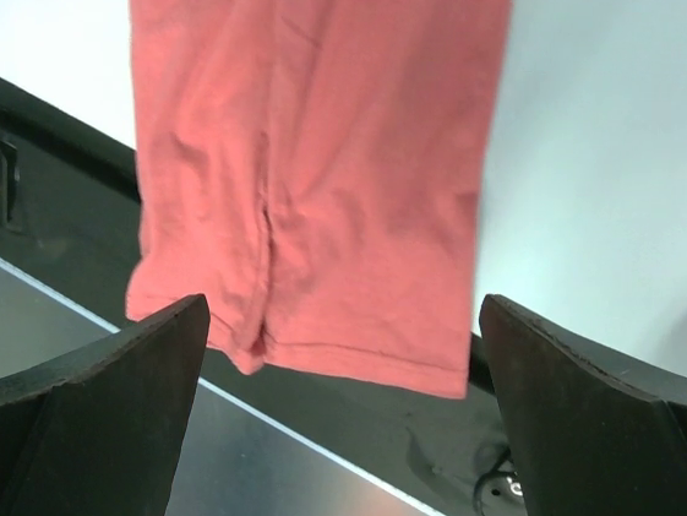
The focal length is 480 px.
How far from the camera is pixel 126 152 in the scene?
34.1 cm

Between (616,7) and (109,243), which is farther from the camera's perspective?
(109,243)

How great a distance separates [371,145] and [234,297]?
14.5 cm

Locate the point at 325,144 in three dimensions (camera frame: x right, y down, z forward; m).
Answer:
(-0.011, -0.066, 0.283)

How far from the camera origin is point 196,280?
0.345 m

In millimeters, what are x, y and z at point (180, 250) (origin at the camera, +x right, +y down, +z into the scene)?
(-114, -5, 341)

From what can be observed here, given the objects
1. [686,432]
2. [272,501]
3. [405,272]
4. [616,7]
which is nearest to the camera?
[686,432]

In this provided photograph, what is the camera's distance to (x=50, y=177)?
1.204 feet

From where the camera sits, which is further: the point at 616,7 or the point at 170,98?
the point at 170,98

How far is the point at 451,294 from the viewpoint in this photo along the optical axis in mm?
294

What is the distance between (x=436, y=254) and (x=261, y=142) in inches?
4.87

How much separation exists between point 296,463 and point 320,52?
31.5 centimetres

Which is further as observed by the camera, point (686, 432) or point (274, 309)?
point (274, 309)

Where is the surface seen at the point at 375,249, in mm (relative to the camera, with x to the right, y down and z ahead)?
(20, -5, 299)

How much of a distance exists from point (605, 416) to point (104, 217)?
0.368m

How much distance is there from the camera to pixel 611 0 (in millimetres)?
224

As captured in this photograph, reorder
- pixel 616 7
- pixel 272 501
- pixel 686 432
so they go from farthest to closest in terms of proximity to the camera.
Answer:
pixel 272 501
pixel 616 7
pixel 686 432

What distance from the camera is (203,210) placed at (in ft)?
1.064

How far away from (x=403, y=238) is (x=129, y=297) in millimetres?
221

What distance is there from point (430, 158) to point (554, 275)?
9.8 centimetres

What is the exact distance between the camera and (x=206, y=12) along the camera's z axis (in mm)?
279

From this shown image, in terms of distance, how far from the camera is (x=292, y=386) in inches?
14.50

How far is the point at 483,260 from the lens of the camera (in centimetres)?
28.7
